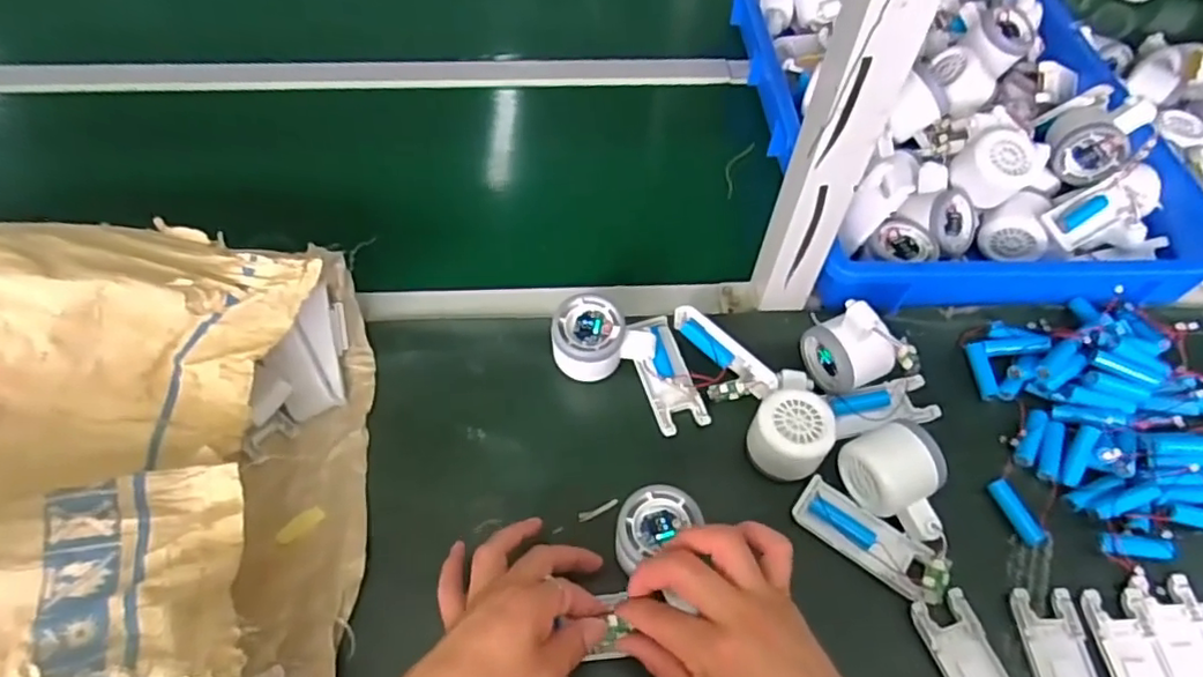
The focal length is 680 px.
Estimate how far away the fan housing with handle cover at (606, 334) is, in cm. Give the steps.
Opposite edges: (551, 337), (656, 338)
Real size: about 8.5 cm
Size in pixels = sqrt((656 - 551)^2 + (338 - 337)^2) = 105 px
Depth = focal length * real size / size in pixels = 680 * 8.5 / 105 = 55.0 cm
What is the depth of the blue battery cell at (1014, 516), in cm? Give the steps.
Opposite edges: (991, 481), (1041, 545)
Real size: about 6.1 cm
Size in pixels = sqrt((1041 - 991)^2 + (545 - 481)^2) = 81 px
Depth = focal length * real size / size in pixels = 680 * 6.1 / 81 = 51.2 cm
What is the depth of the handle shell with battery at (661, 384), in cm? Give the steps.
Opposite edges: (628, 325), (676, 433)
Real size: about 9.6 cm
Size in pixels = sqrt((676 - 628)^2 + (433 - 325)^2) = 118 px
Depth = focal length * real size / size in pixels = 680 * 9.6 / 118 = 55.3 cm
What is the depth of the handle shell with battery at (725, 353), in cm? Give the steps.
Opposite edges: (675, 309), (774, 390)
Real size: about 10.4 cm
Size in pixels = sqrt((774 - 675)^2 + (390 - 309)^2) = 128 px
Depth = focal length * real size / size in pixels = 680 * 10.4 / 128 = 55.2 cm
